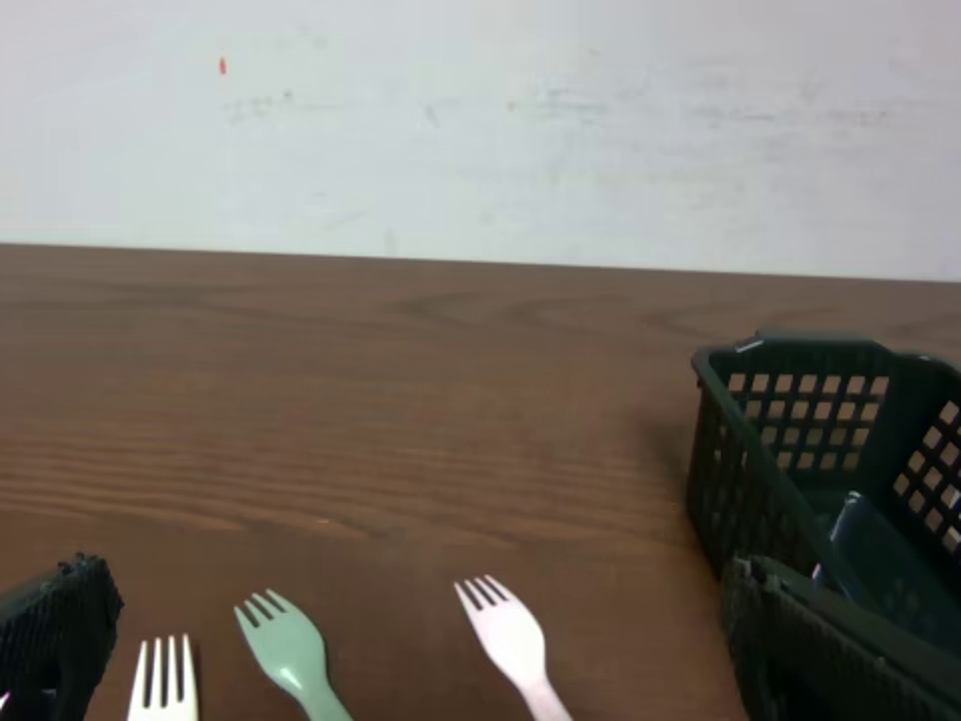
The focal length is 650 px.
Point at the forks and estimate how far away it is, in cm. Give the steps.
Position in the image: (285, 651)
Edge pixels: (267, 676), (323, 645)
Span in the image = sqrt((323 - 267)**2 + (676 - 645)**2) = 64 px
True span ~ 2.4 cm
Depth = focal length * true span / span in the image = 650 * 2.4 / 64 = 24.4 cm
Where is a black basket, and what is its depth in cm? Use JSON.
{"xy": [827, 451], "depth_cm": 33.6}
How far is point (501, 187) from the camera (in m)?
0.578
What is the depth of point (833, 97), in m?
0.521
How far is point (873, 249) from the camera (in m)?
0.587
